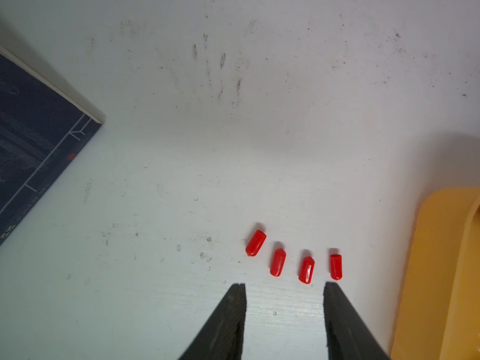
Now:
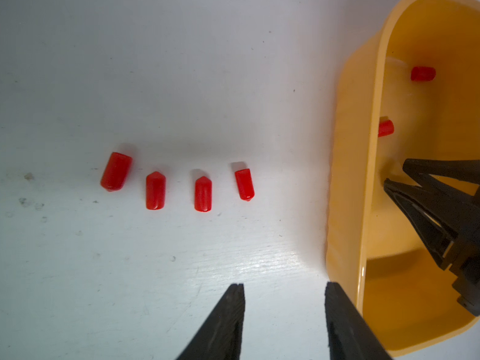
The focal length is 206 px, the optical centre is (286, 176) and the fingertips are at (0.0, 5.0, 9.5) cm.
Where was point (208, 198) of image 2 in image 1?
[310, 273]
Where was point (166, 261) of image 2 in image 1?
[269, 314]
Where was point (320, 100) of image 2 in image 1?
[399, 209]
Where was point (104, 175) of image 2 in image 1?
[248, 244]
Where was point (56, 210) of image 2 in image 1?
[216, 263]
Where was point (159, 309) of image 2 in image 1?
[257, 352]
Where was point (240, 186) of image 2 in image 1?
[333, 268]
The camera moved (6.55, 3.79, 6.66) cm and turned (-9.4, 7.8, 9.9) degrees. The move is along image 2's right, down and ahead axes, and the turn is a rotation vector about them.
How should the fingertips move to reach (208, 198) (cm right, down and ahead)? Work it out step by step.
Same point in image 1: (310, 273)
Lens distortion: small
With the camera's turn undone = (310, 273) rotated by (9.4, -7.8, -9.9) degrees = (294, 231)
Disparity in x = 294 - 208 = 86 px
Pixels from centre = 294 - 286 = 8 px
Depth = (focal length × move right - pixels from centre × move ahead) / disparity = (206 × 6.55 - 8 × 6.66) / 86 = (1349.3 - 53.28) / 86 = 1296.02 / 86 = 15.1 cm
Right of the camera = (x - centre x) × depth / focal length = (208 - 286) × 15.1 / 206 = -5.7 cm
Down from the camera = (y - centre y) × depth / focal length = (198 - 176) × 15.1 / 206 = 1.6 cm
Offset = (right, down, depth) - fingertips = (-5.7, 1.6, 15.1) - (0.0, 5.0, 9.5) = (-5.7, -3.4, 5.6) cm
Would the fingertips close on that exact spot? no
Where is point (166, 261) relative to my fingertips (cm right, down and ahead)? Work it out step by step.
Same point in image 1: (269, 314)
Lens distortion: small
With the camera's turn undone = (269, 314) rotated by (9.4, -7.8, -9.9) degrees = (263, 274)
Disparity in x = 263 - 166 = 97 px
Pixels from centre = 263 - 286 = -23 px
Depth = (focal length × move right - pixels from centre × move ahead) / disparity = (206 × 6.55 - (-23) × 6.66) / 97 = (1349.3 - (-153.18)) / 97 = 1502.48 / 97 = 15.5 cm
Right of the camera ≈ -9.1 cm
Down from the camera ≈ 6.0 cm
Offset = (right, down, depth) - fingertips = (-9.1, 6.0, 15.5) - (0.0, 5.0, 9.5) = (-9.1, 1.0, 6.0) cm
Would the fingertips close on that exact spot? no
